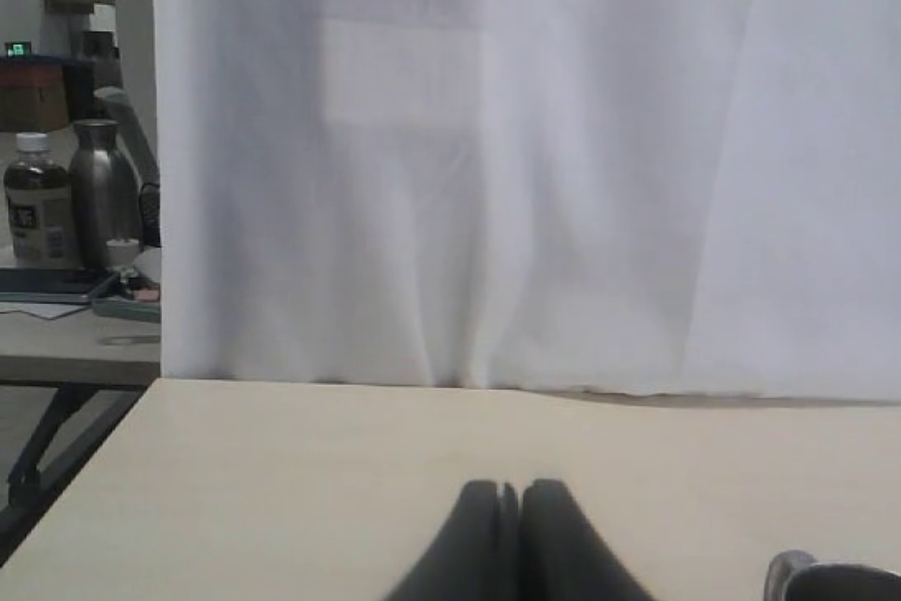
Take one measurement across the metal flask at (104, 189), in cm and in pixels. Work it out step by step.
True size ≈ 14.3 cm
Opposite edges: (98, 120), (109, 238)
Apparent size = √((109 − 98)² + (238 − 120)²) = 119 px
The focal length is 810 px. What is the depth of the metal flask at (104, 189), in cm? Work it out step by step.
Distance = focal length × true size ÷ apparent size = 810 × 14.3 ÷ 119 = 97.3 cm
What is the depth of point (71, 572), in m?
0.454
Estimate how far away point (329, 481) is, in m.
0.556
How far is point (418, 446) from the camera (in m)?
0.610
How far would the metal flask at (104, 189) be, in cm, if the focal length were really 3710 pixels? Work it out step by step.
Distance = focal length × true size ÷ apparent size = 3710 × 14.3 ÷ 119 = 445.8 cm
